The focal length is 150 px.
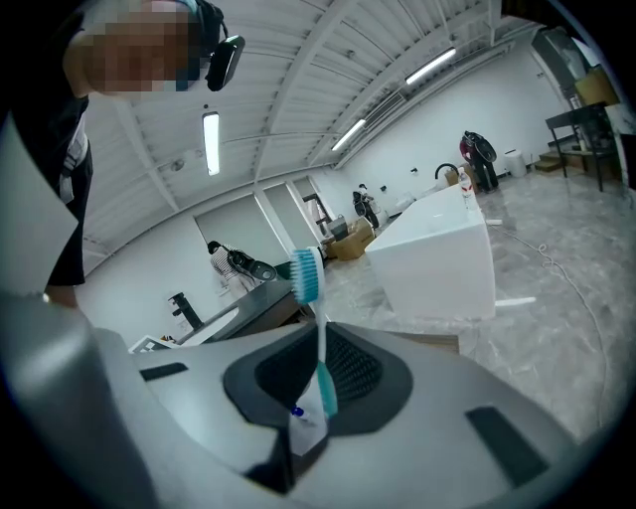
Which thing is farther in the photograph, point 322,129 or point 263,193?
point 263,193

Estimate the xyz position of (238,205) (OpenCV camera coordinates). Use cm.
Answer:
(-207.3, -112.3, 331.5)

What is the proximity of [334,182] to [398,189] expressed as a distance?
212.6cm

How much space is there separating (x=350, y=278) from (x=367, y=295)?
651mm

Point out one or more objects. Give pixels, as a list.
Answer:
- teal toothbrush (309, 276)

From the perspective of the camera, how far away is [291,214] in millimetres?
4012

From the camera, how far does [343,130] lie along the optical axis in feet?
10.345

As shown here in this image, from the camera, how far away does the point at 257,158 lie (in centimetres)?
272.7

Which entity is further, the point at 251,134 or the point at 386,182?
the point at 386,182

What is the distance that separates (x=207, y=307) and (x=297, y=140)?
411.6cm

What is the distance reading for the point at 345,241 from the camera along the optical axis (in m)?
2.884

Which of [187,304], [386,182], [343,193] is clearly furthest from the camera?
[343,193]

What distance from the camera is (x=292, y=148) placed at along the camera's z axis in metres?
3.187

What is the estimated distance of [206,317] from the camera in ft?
8.022

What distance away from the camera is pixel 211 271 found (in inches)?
105.95

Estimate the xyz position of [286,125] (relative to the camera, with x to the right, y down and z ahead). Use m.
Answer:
(-0.698, -2.377, 2.317)

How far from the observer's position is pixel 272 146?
272.4 centimetres

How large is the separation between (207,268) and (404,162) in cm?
555.1
